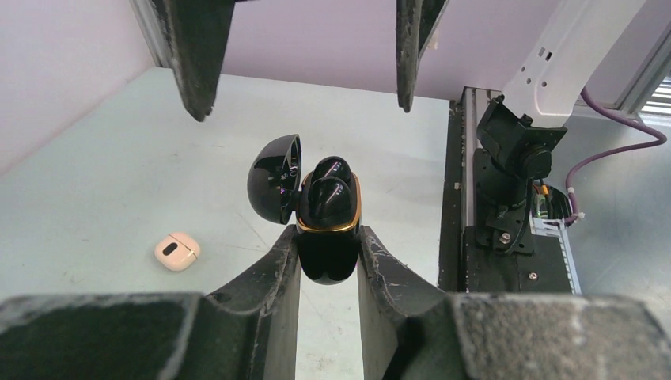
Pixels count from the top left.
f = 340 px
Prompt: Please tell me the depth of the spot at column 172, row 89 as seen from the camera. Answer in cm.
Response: Approximately 74.2 cm.

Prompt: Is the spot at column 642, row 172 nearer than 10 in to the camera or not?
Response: no

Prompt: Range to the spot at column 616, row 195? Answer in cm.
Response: That's 49.5 cm.

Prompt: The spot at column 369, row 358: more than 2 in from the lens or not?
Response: yes

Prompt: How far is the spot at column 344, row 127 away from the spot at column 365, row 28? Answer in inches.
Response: It comes to 8.7 in.

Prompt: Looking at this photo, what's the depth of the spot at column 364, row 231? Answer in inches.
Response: I'd say 5.2 in.

